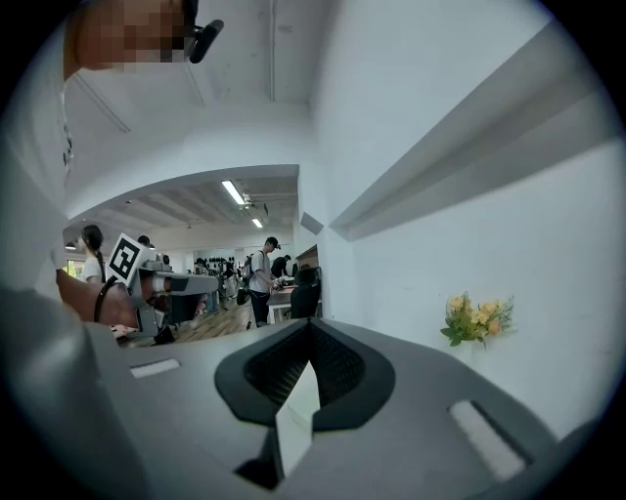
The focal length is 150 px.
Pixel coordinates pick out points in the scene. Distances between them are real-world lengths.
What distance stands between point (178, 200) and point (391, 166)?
5670mm

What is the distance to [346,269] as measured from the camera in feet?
3.92

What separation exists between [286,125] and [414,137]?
64.80 inches

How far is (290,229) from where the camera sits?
5311 mm

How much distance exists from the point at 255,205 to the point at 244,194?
691mm

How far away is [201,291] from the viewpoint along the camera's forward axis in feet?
0.65

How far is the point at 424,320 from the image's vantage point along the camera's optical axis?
480 mm

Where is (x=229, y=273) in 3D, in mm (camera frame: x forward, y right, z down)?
(4661, -2866, 888)

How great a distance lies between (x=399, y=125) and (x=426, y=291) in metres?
0.59

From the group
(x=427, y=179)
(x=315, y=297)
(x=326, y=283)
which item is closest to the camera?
(x=427, y=179)

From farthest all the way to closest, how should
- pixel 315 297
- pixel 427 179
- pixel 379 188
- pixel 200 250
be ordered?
1. pixel 200 250
2. pixel 315 297
3. pixel 379 188
4. pixel 427 179

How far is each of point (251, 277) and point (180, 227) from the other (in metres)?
4.71

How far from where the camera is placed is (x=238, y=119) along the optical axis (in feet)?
4.28

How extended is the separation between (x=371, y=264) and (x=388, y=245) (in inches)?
8.69

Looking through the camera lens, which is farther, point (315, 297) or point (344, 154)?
point (315, 297)

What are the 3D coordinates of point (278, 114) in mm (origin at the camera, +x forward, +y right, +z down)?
(1384, -409, -1607)

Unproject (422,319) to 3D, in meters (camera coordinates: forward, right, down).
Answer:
(0.497, 0.458, 0.300)

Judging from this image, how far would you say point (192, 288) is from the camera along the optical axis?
187 millimetres

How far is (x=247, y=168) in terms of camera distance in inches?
51.89

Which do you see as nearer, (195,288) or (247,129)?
(195,288)

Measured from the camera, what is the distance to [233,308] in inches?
165.50

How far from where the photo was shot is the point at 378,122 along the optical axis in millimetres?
419

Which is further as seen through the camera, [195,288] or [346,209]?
[346,209]
